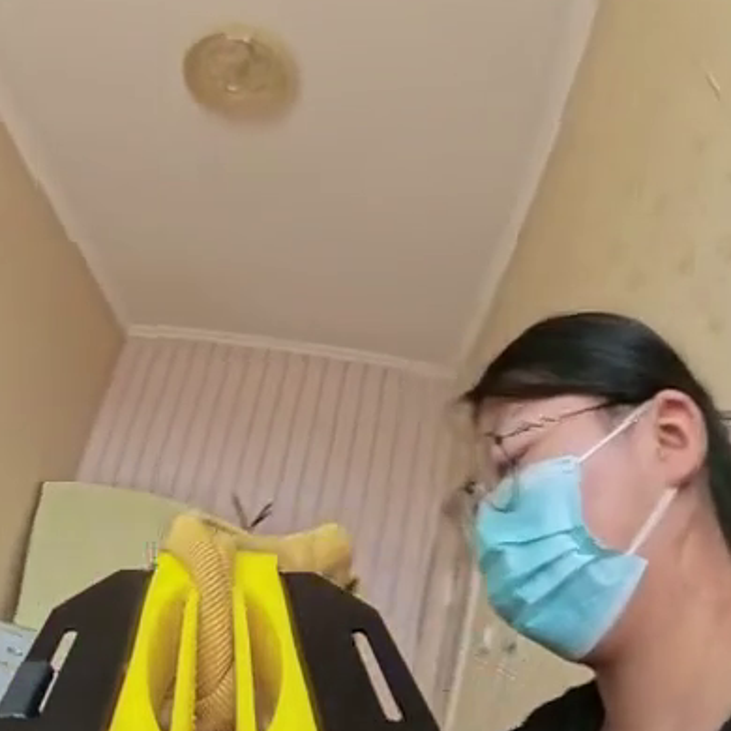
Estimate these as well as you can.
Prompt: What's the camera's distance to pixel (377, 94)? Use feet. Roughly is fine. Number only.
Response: 8

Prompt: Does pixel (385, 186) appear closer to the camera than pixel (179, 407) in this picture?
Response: Yes

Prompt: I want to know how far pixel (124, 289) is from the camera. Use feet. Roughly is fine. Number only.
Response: 12

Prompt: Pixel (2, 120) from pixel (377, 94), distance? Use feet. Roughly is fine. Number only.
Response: 6

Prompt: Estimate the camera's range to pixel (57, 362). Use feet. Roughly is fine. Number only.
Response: 10

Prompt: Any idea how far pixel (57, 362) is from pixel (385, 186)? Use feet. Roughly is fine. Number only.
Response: 7

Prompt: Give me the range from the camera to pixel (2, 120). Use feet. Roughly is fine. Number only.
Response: 8

